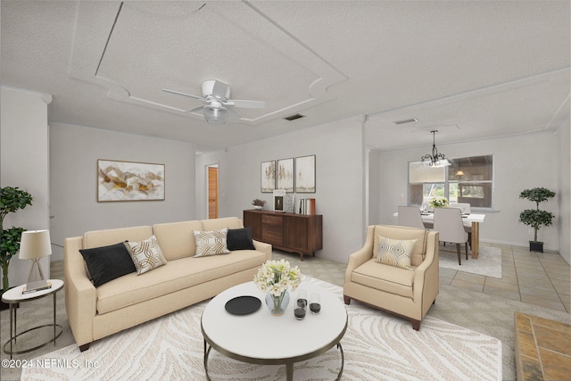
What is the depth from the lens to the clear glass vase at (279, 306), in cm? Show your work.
Opposite edges: (264, 300), (289, 300)
Physical span across the view: about 19.1 cm
Span in the image = 289 - 264 = 25 px
Focal length: about 250 px
Depth = focal length * physical span / span in the image = 250 * 19.1 / 25 = 191.0 cm
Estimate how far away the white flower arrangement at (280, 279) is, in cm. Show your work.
Opposite edges: (253, 277), (302, 277)
Physical span across the view: about 36.3 cm
Span in the image = 302 - 253 = 49 px
Depth = focal length * physical span / span in the image = 250 * 36.3 / 49 = 185.2 cm
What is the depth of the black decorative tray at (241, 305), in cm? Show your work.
Opposite edges: (224, 305), (261, 305)
Physical span across the view: about 29.1 cm
Span in the image = 261 - 224 = 37 px
Depth = focal length * physical span / span in the image = 250 * 29.1 / 37 = 196.6 cm
